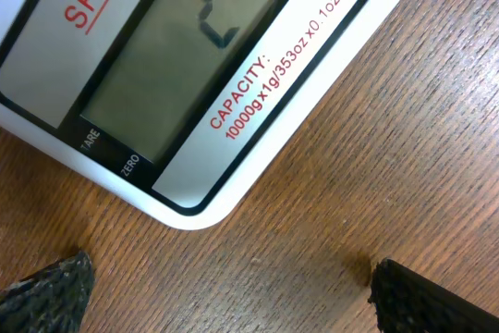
Operator: wrist view, how much up or down to line the jaws with the scale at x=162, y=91 in centimetres? Return JSON. Positive means down.
Robot: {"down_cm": -5.8}
Operator: Sideways distance, fingertips to the scale in centimetres? Return JSON. Positive means left.
Robot: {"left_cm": 1.6}
Operator: camera to the scale distance pls
Answer in centimetres. Return JSON.
Robot: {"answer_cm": 6.8}
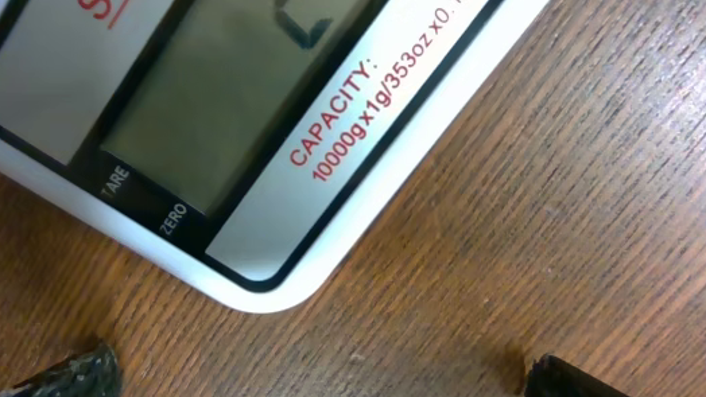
Operator: wrist view, how much up or down to line the jaws with the scale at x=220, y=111 in centimetres? Return JSON. Positive means down.
Robot: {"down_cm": -5.8}
Operator: Sideways distance, fingertips to the scale in centimetres? Return JSON. Use signs: + is left.
Robot: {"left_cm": 1.6}
Operator: camera to the scale distance pls
Answer in centimetres. Return JSON.
Robot: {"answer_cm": 6.8}
